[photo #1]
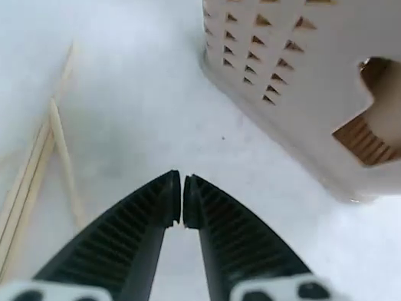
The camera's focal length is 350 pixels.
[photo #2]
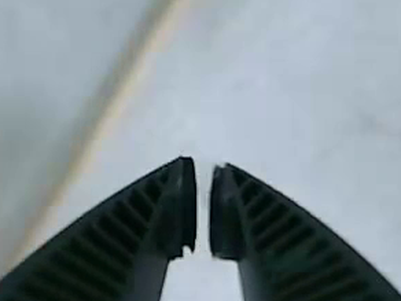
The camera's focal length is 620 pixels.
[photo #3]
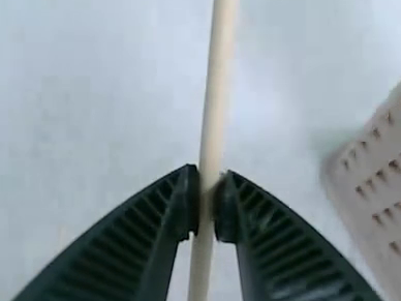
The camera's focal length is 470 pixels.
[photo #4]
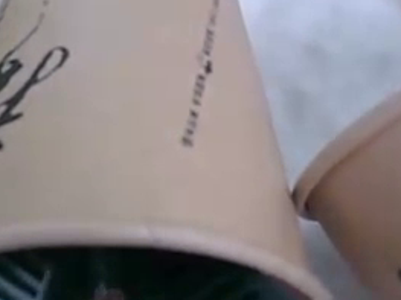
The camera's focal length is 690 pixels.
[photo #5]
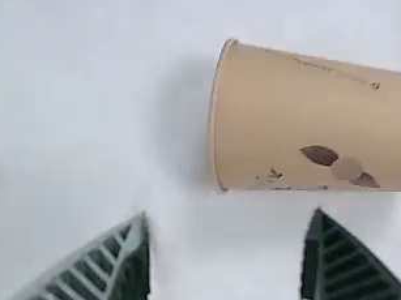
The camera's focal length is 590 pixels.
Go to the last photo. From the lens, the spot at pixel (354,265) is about 12.0 cm away.
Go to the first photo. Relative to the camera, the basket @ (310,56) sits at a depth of 13.2 cm.
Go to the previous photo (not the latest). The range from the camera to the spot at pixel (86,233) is 9.0 cm.
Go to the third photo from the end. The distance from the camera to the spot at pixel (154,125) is 29.7 cm.
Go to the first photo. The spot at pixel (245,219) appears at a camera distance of 10.9 cm.
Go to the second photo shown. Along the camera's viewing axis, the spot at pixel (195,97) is 18.0 cm out.
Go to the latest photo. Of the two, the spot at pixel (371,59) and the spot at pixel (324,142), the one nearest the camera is the spot at pixel (324,142).
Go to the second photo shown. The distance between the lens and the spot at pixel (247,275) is 10.5 cm.
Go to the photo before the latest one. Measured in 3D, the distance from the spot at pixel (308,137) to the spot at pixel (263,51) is 2.3 cm.
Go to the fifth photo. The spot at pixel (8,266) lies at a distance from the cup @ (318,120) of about 18.3 cm.
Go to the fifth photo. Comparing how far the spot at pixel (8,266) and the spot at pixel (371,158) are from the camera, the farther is the spot at pixel (8,266).
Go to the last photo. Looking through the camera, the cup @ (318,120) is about 22.8 cm away.
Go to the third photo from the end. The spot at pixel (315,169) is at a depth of 28.7 cm.
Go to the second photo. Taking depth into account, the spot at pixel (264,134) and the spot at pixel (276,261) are 8.5 cm apart.
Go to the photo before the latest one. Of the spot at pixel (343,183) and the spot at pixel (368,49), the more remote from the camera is the spot at pixel (368,49).
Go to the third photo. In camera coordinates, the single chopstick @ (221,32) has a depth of 12.1 cm.
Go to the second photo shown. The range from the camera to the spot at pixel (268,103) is 18.2 cm.
